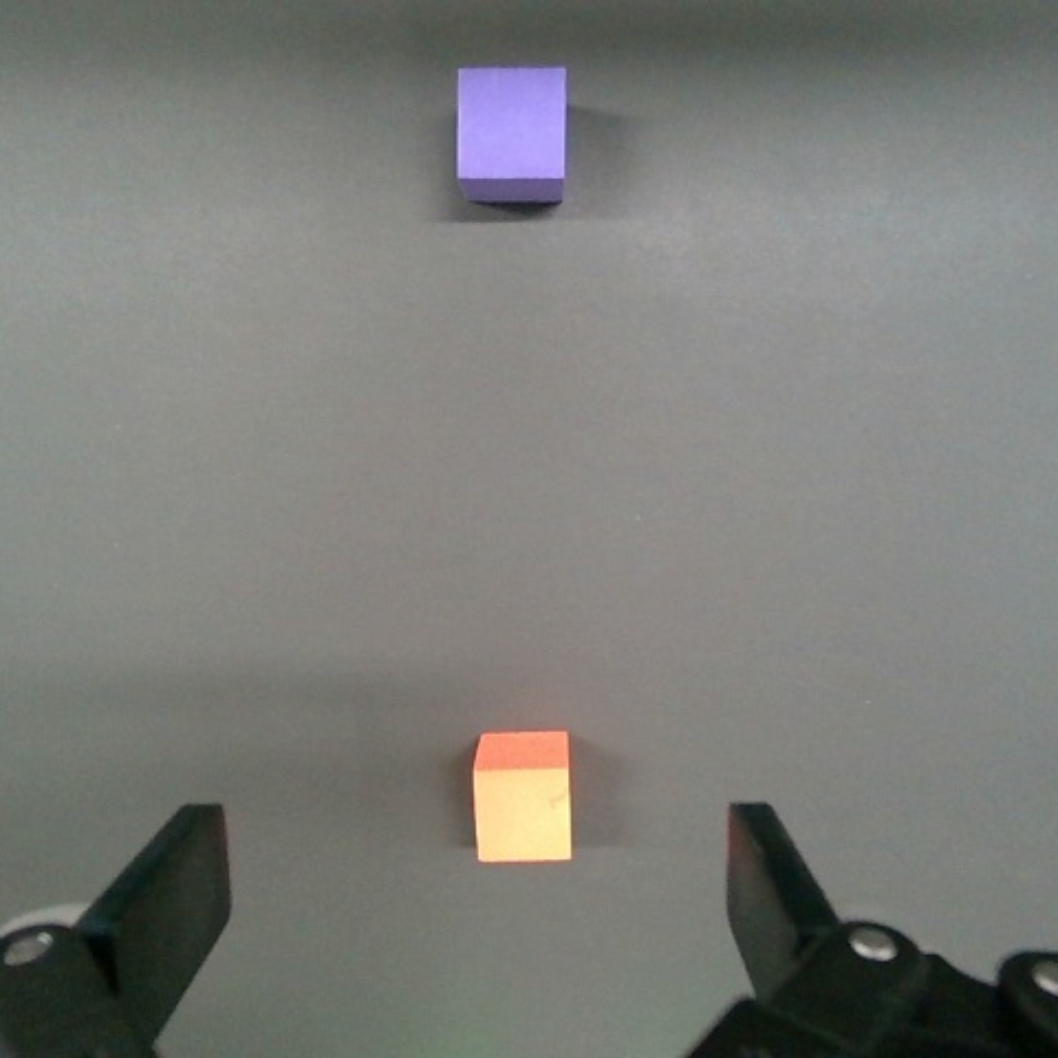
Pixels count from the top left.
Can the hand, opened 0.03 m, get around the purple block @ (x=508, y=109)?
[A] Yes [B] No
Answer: B
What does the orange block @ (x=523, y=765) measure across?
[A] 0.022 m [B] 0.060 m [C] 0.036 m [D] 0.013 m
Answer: B
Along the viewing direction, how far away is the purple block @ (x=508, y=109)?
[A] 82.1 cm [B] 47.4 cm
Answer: B
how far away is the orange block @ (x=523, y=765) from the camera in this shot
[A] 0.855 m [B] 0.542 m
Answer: B
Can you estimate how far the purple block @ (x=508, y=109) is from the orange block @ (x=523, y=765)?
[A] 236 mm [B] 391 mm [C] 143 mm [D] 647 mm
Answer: B
